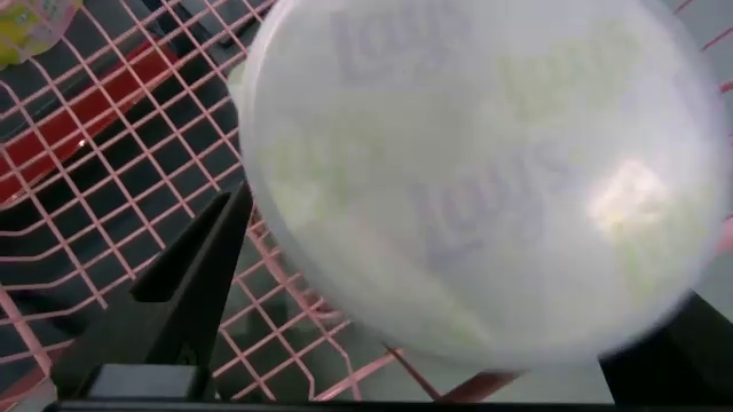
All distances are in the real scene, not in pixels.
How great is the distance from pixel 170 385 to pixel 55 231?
26.7cm

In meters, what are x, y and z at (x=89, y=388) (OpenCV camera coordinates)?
(-0.046, 0.030, 0.064)

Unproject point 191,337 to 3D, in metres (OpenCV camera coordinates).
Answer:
(-0.039, 0.029, 0.085)

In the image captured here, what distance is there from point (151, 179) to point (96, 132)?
61mm

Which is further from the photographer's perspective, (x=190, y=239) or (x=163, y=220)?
(x=163, y=220)

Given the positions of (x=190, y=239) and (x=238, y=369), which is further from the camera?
(x=238, y=369)

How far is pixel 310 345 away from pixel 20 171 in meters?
0.241

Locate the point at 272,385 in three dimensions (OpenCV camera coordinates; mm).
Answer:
(-62, 117, 253)

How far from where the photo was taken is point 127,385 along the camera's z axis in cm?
6.4

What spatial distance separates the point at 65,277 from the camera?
0.254m

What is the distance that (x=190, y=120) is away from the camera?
0.293 m

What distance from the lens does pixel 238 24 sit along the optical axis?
311 millimetres

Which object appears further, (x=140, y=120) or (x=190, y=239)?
(x=140, y=120)

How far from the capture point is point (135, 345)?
0.228 ft

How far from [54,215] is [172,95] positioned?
0.120 meters

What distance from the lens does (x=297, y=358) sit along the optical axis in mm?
257

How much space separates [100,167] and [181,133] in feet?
0.205

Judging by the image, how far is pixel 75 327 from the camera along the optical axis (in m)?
0.248

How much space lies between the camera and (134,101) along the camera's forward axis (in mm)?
294

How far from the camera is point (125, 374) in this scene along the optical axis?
64 millimetres
